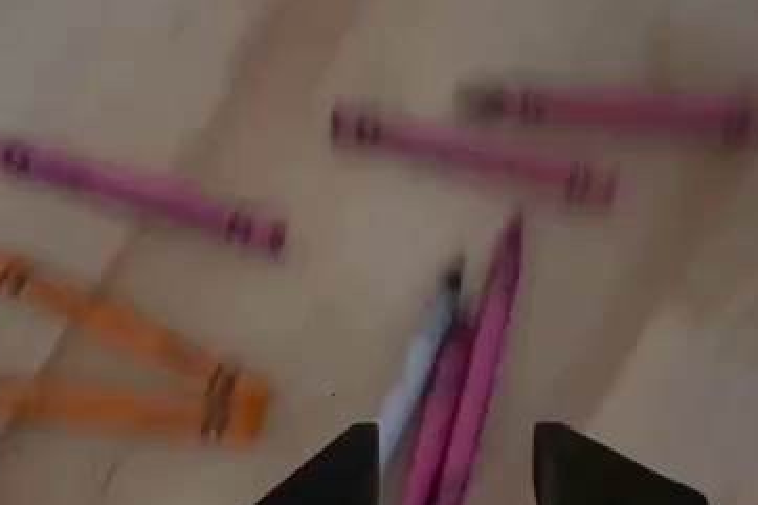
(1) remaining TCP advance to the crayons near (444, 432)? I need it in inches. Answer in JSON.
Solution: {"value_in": 2.9}
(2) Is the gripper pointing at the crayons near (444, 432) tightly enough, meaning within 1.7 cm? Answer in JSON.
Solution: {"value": false}
